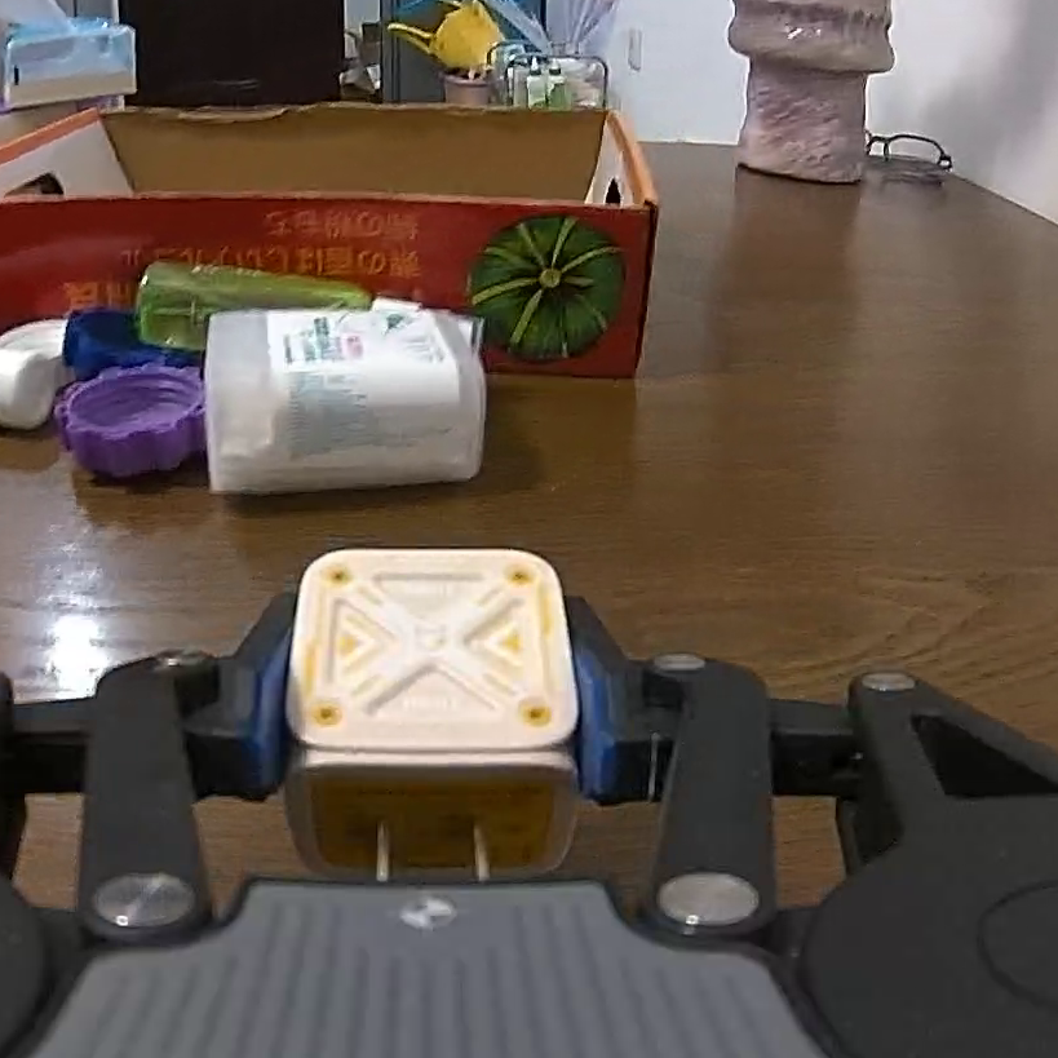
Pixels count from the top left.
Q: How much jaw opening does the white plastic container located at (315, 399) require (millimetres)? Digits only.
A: 82
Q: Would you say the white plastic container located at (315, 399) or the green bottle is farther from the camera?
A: green bottle
